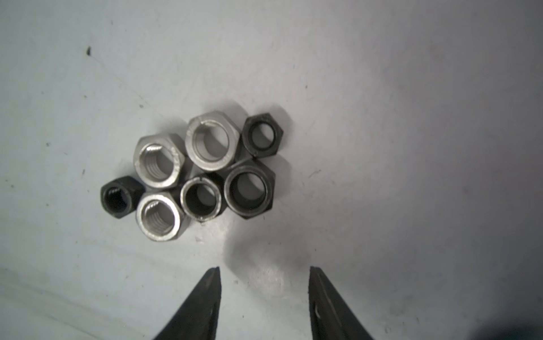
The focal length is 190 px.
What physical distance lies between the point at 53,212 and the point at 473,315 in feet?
0.769

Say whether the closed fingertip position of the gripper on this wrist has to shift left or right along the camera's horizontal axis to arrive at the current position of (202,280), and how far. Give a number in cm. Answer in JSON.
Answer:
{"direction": "left", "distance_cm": 2.9}

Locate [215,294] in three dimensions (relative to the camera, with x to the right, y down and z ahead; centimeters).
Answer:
(-2.3, 5.0, 8.3)

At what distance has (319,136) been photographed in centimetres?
9.1

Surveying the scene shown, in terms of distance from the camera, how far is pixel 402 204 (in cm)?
9.3

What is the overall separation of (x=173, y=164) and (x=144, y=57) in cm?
5.1

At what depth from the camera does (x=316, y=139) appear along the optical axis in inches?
3.60

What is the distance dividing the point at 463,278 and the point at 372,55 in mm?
112

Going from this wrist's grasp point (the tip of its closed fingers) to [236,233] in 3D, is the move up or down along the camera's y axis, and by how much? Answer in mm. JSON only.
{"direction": "up", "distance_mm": 19}

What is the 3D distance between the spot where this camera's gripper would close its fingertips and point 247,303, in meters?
0.025

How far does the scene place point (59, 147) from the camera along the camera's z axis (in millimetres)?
103

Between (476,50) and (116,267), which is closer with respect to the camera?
(476,50)

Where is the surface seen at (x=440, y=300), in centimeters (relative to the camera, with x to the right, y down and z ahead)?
(9.0, 6.2, 9.8)

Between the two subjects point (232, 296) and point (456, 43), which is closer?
point (456, 43)

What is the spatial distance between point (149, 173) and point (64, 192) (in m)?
0.058

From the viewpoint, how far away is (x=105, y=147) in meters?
0.101

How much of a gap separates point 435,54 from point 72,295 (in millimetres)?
229

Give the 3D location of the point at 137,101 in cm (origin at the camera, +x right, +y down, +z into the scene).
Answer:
(-6.6, -3.2, 9.6)

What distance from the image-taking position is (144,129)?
9.8 cm

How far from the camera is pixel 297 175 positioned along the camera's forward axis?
94 mm

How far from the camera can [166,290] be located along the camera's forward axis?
11.0 cm

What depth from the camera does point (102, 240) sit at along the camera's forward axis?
0.109 meters

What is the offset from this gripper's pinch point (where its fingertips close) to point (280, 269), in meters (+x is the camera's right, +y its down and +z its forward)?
(0.007, -0.001, 0.007)

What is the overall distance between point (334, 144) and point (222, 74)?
6.2 centimetres
